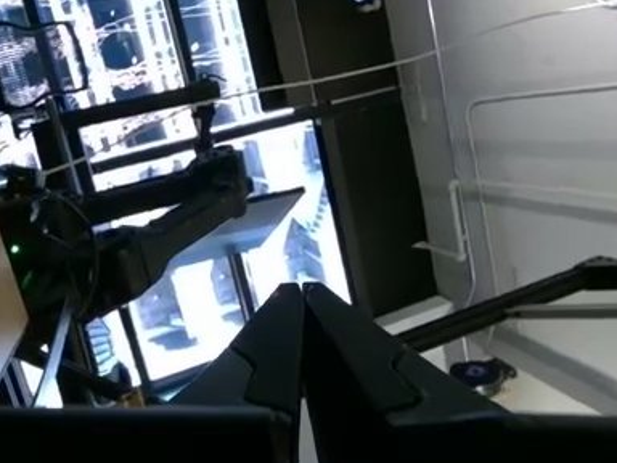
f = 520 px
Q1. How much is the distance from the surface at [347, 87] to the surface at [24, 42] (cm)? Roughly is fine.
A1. Around 213 centimeters.

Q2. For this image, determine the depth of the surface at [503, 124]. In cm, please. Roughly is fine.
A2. Around 310 centimeters.

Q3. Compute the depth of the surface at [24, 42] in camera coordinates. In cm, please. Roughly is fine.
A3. Around 303 centimeters.

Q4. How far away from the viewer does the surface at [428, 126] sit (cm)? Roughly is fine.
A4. Around 366 centimeters.

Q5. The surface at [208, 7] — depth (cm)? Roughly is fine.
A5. Around 335 centimeters.

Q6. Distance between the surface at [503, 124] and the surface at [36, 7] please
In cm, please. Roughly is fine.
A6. Around 293 centimeters.

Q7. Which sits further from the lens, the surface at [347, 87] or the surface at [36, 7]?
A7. The surface at [347, 87].

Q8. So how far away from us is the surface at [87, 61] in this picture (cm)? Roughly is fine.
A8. Around 318 centimeters.

